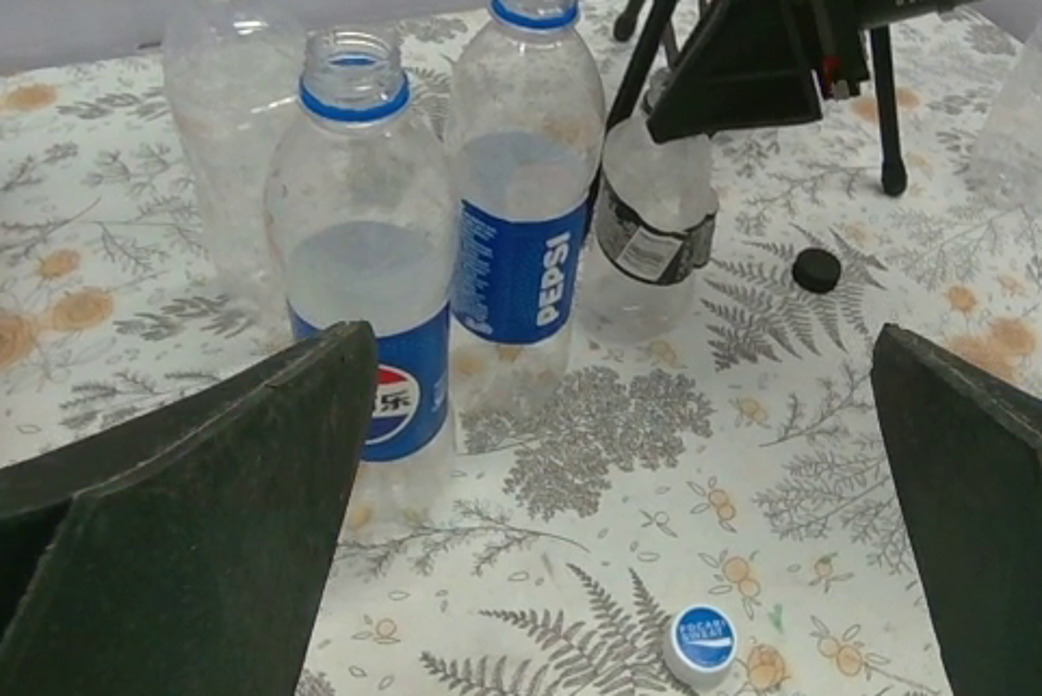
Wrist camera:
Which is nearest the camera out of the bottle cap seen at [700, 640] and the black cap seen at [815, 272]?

The bottle cap

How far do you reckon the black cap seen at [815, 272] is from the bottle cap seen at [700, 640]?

24.8 cm

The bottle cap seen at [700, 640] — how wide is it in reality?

3.0 cm

